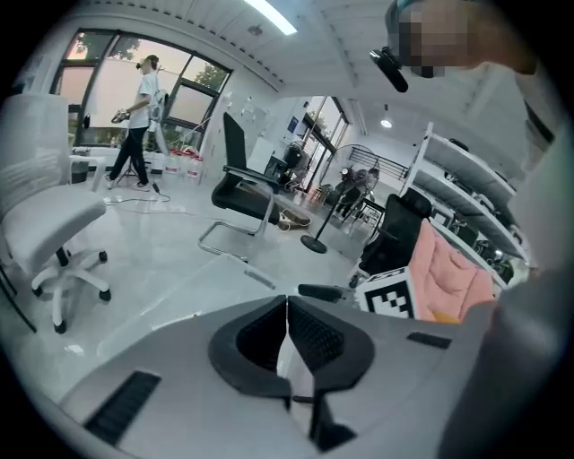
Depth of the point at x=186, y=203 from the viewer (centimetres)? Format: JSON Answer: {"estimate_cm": 155.1}
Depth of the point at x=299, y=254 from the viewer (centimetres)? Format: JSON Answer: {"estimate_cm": 158.4}
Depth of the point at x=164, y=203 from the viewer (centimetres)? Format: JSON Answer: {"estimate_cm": 130.4}
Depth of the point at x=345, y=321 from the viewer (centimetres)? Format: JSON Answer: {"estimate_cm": 6.7}
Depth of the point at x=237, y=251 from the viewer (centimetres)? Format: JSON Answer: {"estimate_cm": 117.4}
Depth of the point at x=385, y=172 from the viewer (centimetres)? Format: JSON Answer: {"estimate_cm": 600.1}
